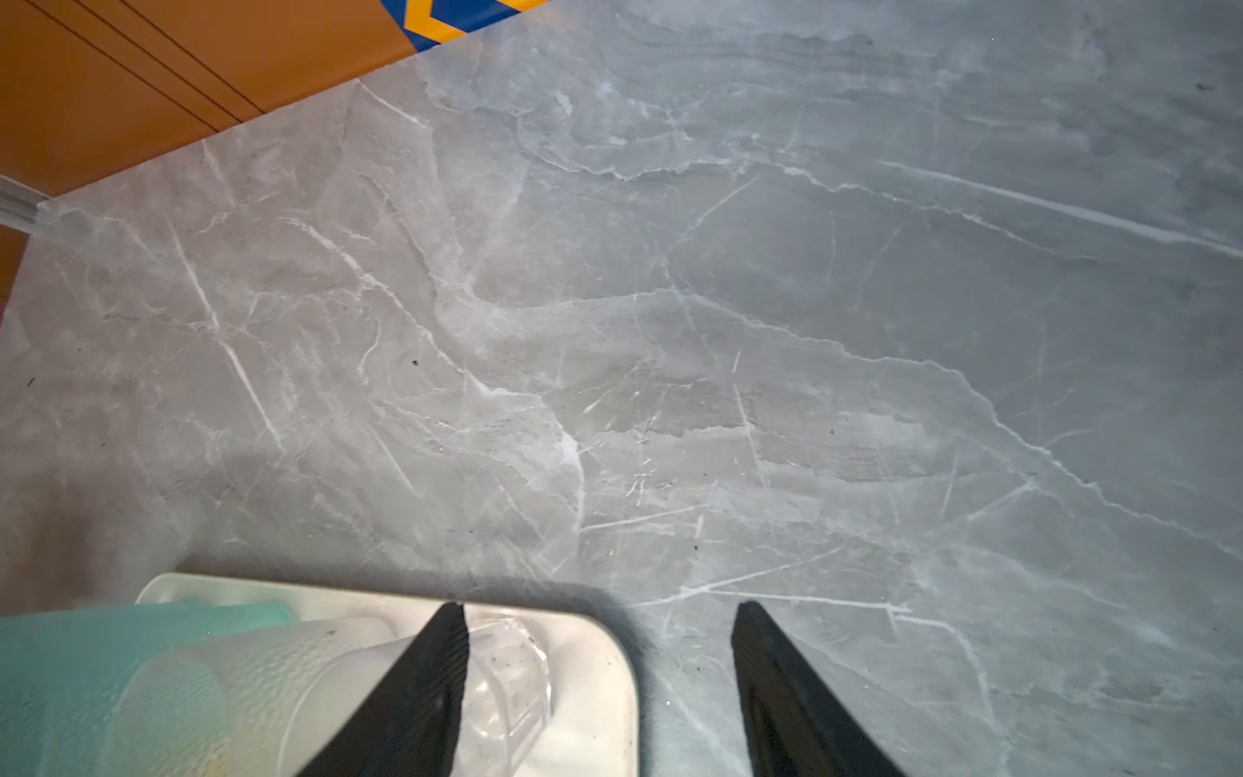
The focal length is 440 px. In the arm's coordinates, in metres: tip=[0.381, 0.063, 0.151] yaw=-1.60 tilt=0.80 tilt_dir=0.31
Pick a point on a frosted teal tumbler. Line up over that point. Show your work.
Frosted teal tumbler: pixel (88, 665)
Going straight down, the gripper lands at: (691, 555)
Error right in the image ≈ -0.249 m
Error up in the image ≈ -0.038 m
Image right, in the arm's axes = (cos(yaw), sin(yaw)) = (cos(-1.60), sin(-1.60)) = (-0.029, -1.000)
Image up, in the arm's axes = (-sin(yaw), cos(yaw)) = (1.000, -0.029)
Move = error right × image right + error up × image up = -0.249 × (-0.029, -1.000) + (-0.038) × (1.000, -0.029) = (-0.031, 0.250) m
Goal = tip + move = (0.381, 0.063) + (-0.031, 0.250) = (0.350, 0.313) m
Distance to move = √((-0.031)² + 0.250²) = 0.252 m
Lined up already (within 0.02 m)? 0.252 ≥ 0.02, so no
